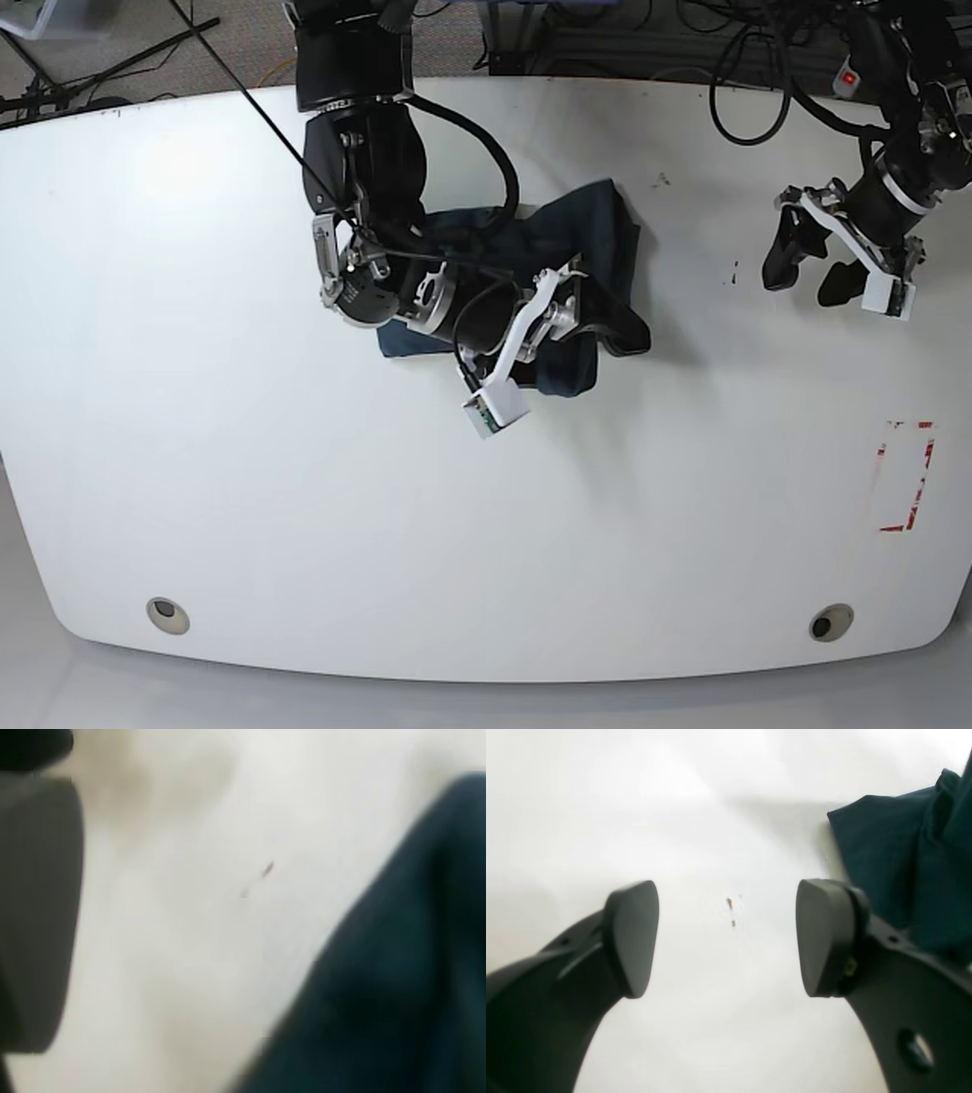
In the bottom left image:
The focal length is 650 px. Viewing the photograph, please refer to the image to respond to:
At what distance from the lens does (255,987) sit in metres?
0.29

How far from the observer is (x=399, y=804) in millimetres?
275

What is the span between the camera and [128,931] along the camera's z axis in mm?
360

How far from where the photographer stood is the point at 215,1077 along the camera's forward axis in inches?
11.44

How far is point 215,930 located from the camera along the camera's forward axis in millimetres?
320

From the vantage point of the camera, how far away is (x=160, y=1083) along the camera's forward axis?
31.1 cm

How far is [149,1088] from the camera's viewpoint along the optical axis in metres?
0.31

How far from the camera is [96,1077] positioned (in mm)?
338

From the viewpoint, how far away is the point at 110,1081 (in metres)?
0.33
